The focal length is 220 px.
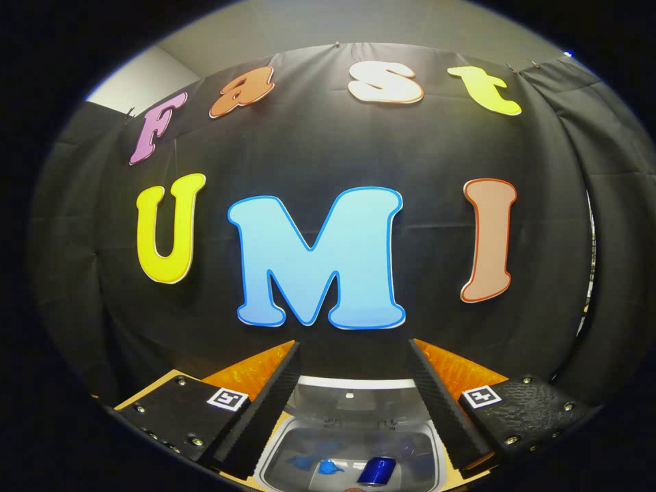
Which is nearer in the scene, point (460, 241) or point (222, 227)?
point (460, 241)

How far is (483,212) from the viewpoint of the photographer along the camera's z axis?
0.346 m

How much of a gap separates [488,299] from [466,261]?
0.400 feet

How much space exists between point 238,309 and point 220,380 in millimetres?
368

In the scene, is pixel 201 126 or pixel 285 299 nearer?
pixel 285 299

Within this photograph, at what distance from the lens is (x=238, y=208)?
0.405 meters

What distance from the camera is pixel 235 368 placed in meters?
0.098

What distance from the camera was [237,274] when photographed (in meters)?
0.419

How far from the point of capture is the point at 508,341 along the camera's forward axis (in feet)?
1.156

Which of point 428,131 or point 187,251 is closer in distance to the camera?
point 428,131

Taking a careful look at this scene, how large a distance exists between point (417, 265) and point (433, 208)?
0.122 m

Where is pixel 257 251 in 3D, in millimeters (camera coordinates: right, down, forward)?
(-133, 12, 398)

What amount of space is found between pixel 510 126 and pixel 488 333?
592mm

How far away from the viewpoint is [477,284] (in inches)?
14.10

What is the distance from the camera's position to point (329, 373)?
0.405 m

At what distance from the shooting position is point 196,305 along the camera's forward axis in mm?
446

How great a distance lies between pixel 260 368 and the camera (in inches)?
4.07

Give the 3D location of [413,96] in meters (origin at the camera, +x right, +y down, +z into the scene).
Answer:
(0.180, -0.393, 0.362)

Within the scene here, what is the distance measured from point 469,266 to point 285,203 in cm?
37.7

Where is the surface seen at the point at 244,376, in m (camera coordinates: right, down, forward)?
(-0.047, 0.077, 0.091)

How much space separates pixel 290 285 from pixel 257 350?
0.689 feet
